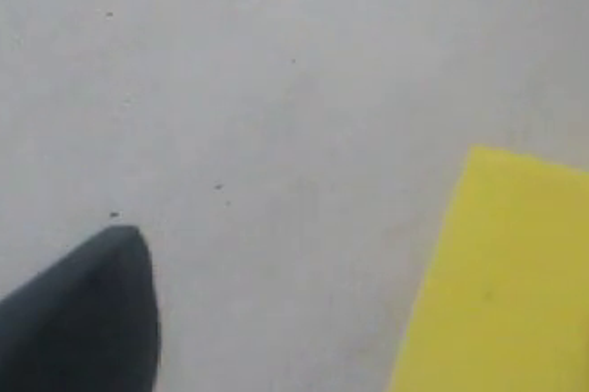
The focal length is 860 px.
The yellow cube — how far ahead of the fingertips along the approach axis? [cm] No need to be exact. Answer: 4 cm
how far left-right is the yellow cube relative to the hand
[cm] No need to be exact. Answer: right: 3 cm
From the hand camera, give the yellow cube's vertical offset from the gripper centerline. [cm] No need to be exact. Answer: down: 4 cm
